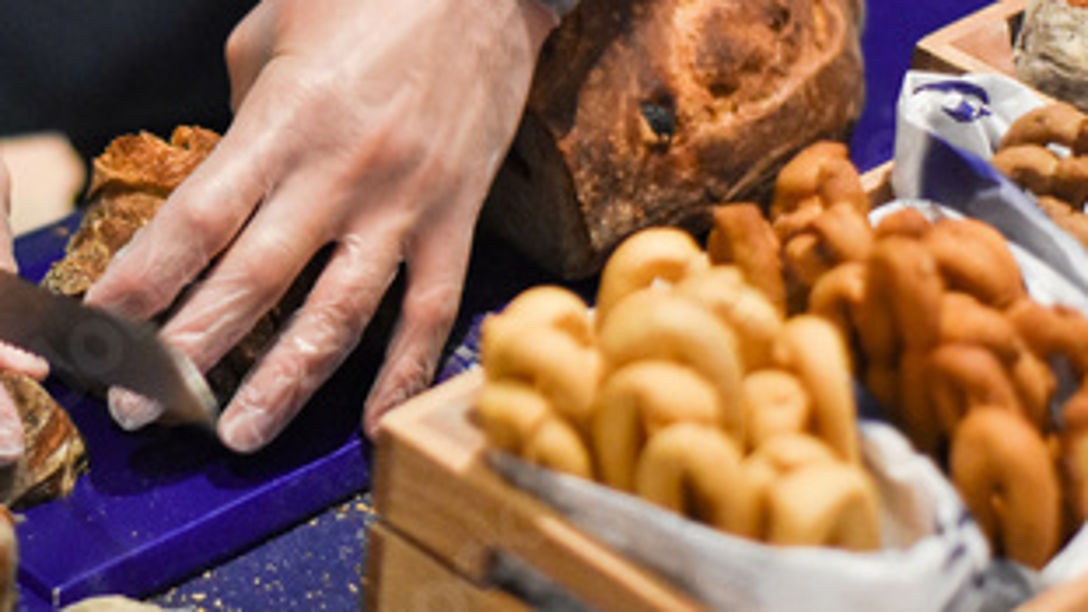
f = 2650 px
dist the bread knife at (75, 337) to the dark baked bread at (680, 92) ... 24.4 centimetres
point-to-point distance the white paper liner at (806, 582)–the clear plastic glove at (341, 169) ... 27.1 centimetres
nearer the camera, the white paper liner at (806, 582) or the clear plastic glove at (341, 169) ... the white paper liner
